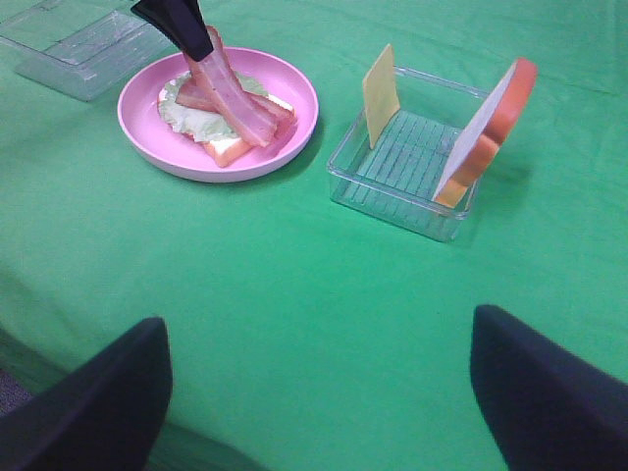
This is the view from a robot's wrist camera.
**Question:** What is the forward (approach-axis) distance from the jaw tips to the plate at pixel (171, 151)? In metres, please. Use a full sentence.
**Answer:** Looking down the gripper's axis, the fingertips are behind the plate at pixel (171, 151) by 0.387 m.

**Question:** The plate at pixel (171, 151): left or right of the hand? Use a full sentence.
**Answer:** Horizontally, the plate at pixel (171, 151) is offset from the gripper to the left.

